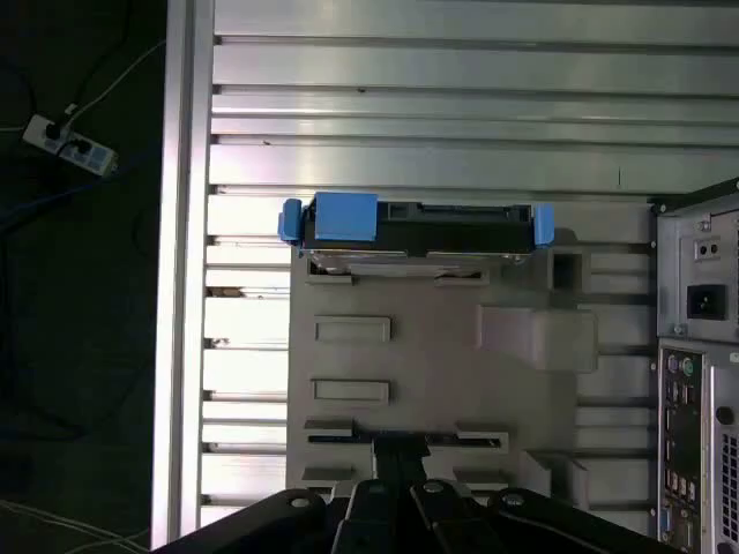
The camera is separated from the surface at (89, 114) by 47 inches.
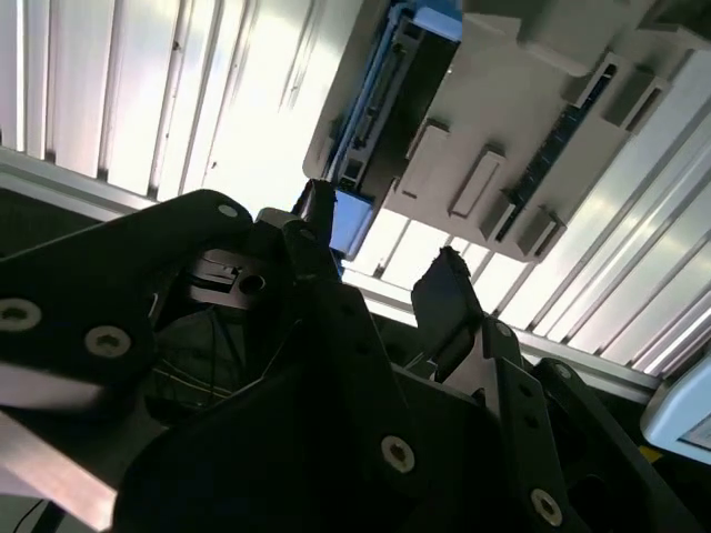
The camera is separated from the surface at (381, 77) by 6 inches.
